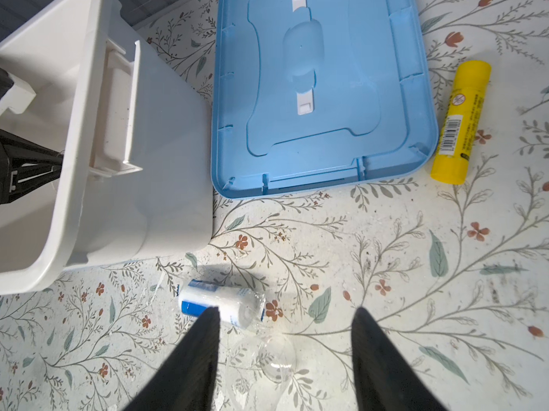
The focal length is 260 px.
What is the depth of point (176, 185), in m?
0.260
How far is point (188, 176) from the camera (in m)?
0.281
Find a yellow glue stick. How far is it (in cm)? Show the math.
Position in the image: (473, 72)
Edges: (446, 183), (475, 60)
Apparent span = √((475 − 446)² + (183 − 60)²) = 126 px
True span ≈ 10.0 cm
Depth = focal length × true span / apparent span = 260 × 10.0 / 126 = 20.6 cm
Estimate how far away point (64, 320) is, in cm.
39.0
